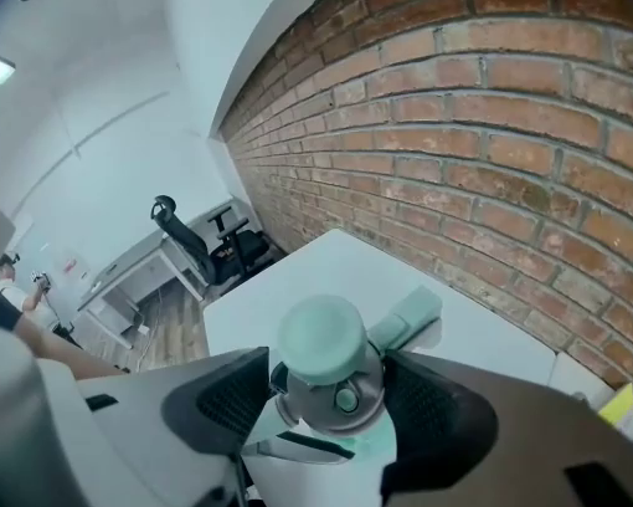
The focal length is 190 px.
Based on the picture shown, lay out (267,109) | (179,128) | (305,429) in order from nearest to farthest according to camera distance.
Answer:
(305,429) → (267,109) → (179,128)

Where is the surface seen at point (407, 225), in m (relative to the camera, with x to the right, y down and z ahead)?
(0.230, -0.072, 0.442)

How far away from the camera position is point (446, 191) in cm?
31.1

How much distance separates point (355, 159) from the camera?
47.7 centimetres

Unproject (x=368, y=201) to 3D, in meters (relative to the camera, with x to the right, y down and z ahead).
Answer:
(0.149, -0.151, 0.525)

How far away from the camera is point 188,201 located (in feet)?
6.33

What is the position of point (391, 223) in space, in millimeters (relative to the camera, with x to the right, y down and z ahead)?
(204, -84, 486)

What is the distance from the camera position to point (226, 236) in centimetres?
118.8

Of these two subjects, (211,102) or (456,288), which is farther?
(211,102)

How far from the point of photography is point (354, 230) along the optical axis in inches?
26.13

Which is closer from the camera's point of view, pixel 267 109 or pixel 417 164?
pixel 417 164

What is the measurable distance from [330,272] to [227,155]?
2.09 metres

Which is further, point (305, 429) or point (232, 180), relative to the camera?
point (232, 180)

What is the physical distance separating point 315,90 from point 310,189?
396 millimetres

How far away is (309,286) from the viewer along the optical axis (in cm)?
54.7

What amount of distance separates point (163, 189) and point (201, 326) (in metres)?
1.55

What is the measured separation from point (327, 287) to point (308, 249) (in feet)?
0.70

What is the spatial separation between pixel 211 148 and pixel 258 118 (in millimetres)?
1402

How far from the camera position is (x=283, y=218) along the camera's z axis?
1.37 metres

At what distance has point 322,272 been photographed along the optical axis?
0.58m

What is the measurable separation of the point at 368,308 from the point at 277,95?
2.640ft

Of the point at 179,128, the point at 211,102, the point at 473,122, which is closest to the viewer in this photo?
the point at 473,122

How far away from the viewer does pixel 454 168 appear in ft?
0.90
